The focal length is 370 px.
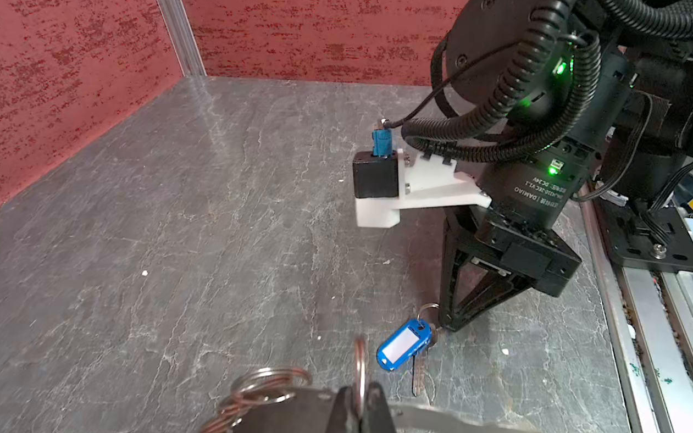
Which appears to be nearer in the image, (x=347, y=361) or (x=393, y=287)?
(x=347, y=361)

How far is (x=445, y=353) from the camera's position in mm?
293

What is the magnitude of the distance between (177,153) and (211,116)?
0.107 m

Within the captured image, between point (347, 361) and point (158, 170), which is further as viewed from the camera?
point (158, 170)

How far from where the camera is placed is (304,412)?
27.3 centimetres

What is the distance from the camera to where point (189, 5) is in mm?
748

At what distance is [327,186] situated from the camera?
0.459 metres

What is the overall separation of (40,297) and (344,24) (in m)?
0.587

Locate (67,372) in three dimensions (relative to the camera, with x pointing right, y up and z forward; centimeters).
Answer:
(-22.8, -11.9, 32.1)

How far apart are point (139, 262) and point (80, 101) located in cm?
37.7

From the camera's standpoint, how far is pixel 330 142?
535 millimetres

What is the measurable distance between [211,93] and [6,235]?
374 millimetres

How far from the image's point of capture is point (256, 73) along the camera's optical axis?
0.802 m

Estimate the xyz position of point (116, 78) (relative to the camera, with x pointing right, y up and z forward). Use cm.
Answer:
(-41.1, 23.3, 66.6)

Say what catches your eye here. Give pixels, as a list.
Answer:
- key ring [406, 344]

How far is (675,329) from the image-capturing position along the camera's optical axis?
0.288 meters

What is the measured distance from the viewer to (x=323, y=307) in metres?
0.335

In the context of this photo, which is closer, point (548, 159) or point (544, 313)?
point (548, 159)
